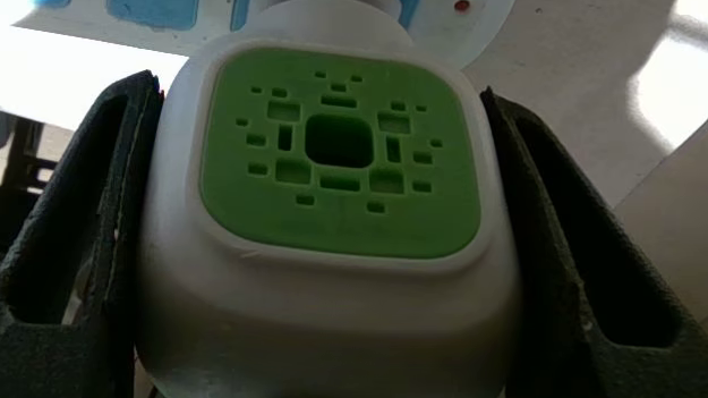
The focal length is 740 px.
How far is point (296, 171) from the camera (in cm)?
8.9
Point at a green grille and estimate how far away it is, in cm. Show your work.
Position in the image: (338, 170)
Endpoints: (205, 139), (473, 169)
Span in the image = √((473 - 205)² + (169 - 139)²) = 270 px
True span ≈ 3.3 cm
Depth = focal length · true span / span in the image = 740 · 3.3 / 270 = 9.0 cm
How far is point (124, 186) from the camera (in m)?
0.095
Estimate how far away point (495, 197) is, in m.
0.090
